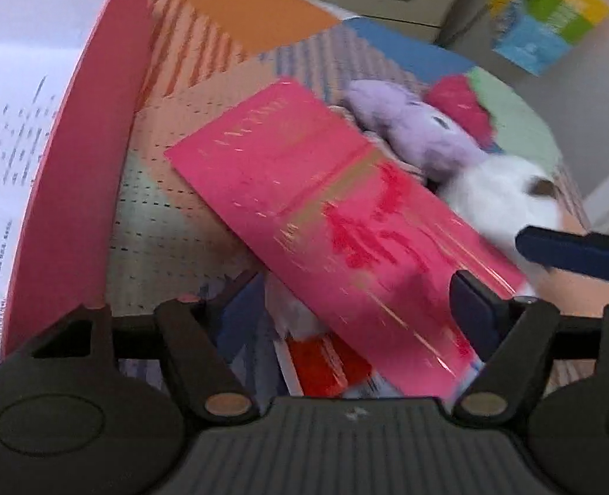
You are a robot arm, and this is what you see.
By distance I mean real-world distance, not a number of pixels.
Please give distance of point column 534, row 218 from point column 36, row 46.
0.346 metres.

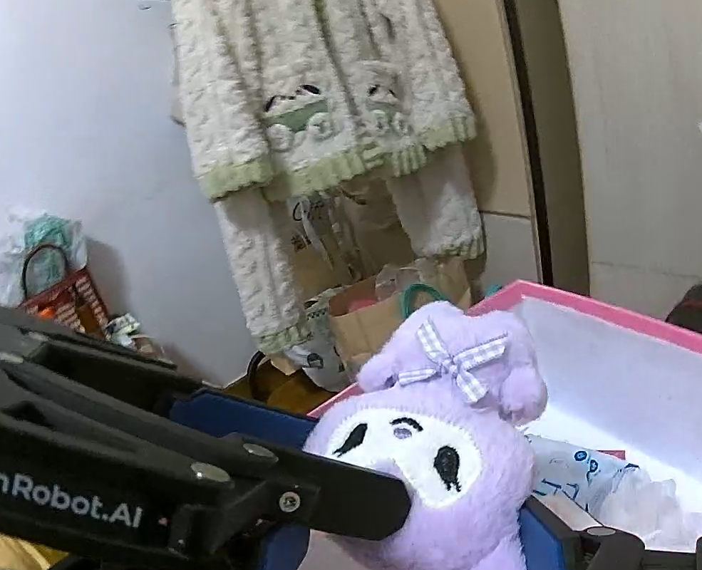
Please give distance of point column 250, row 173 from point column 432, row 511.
0.803 metres.

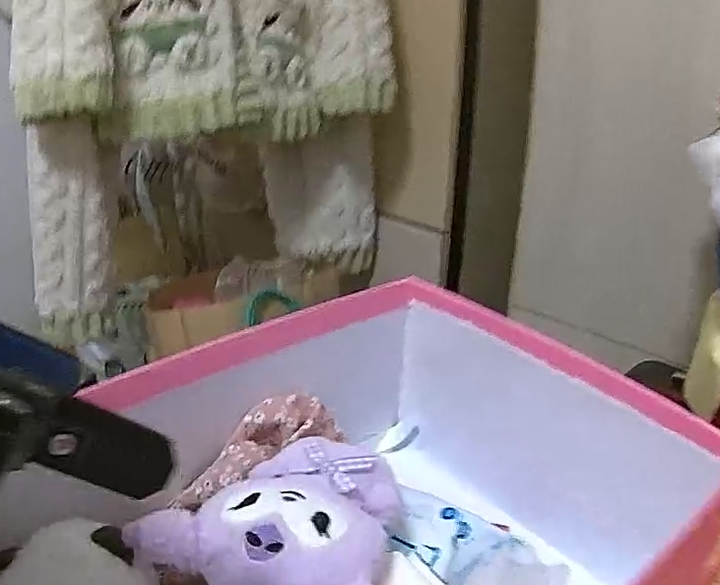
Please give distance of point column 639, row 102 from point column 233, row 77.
0.520 metres.

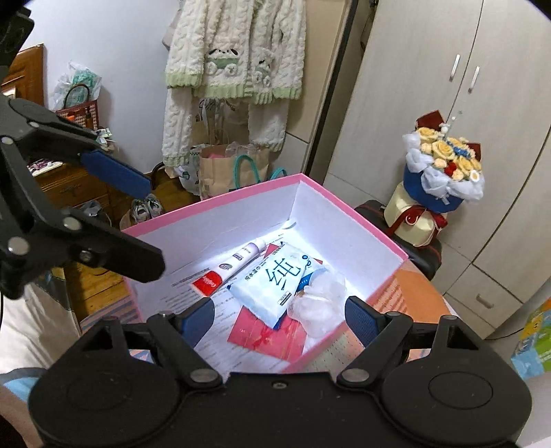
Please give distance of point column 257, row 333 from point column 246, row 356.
0.033 metres.

